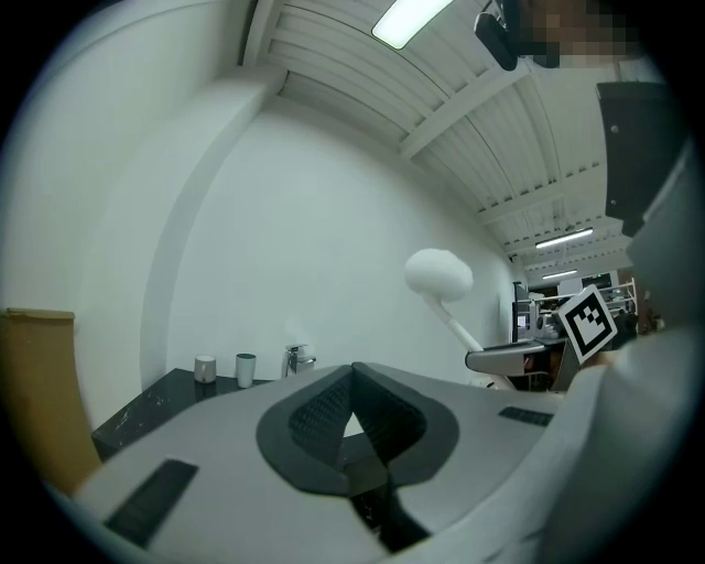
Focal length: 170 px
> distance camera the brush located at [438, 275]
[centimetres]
Roughly 23.4 cm from the viewpoint.
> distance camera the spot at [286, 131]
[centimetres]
Roughly 89.1 cm from the viewpoint.
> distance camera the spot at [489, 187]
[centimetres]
Roughly 202.7 cm from the viewpoint.
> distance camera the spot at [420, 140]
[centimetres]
Roughly 137.7 cm from the viewpoint.
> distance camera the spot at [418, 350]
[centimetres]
Roughly 125.5 cm from the viewpoint.
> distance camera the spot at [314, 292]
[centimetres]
Roughly 87.9 cm from the viewpoint.
